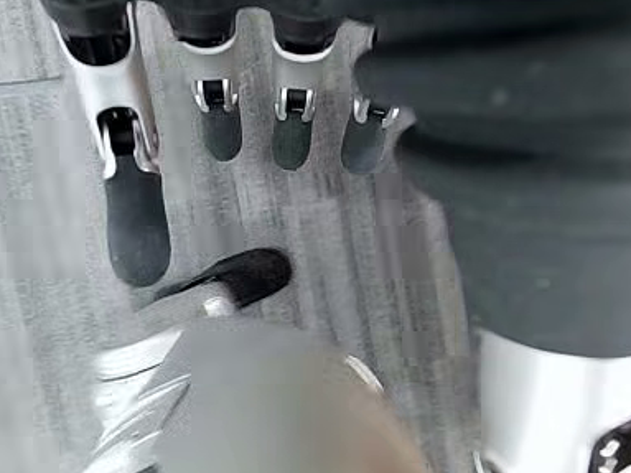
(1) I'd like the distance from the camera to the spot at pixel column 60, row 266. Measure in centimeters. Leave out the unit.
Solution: 59.8
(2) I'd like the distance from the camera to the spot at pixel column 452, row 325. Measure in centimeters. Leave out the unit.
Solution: 76.0
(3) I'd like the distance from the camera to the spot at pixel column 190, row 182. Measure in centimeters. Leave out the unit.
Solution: 64.5
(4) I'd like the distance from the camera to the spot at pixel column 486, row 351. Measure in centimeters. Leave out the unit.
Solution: 7.8
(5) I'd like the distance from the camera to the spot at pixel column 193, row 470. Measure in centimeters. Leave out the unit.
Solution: 12.3
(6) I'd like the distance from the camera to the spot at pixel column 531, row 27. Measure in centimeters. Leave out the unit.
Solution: 5.5
